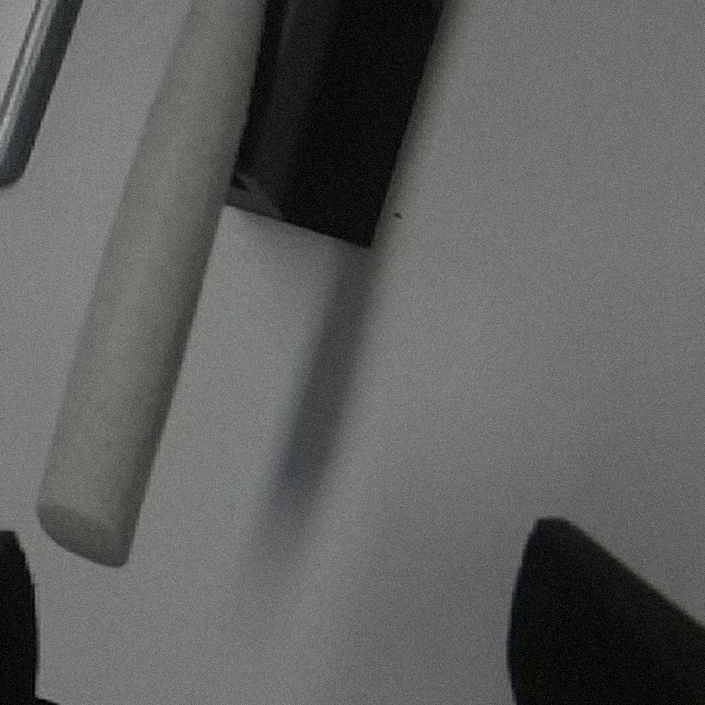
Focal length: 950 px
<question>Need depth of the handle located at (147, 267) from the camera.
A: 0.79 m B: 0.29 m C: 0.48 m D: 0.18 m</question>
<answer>D</answer>
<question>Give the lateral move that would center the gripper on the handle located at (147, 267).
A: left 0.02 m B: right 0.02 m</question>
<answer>A</answer>
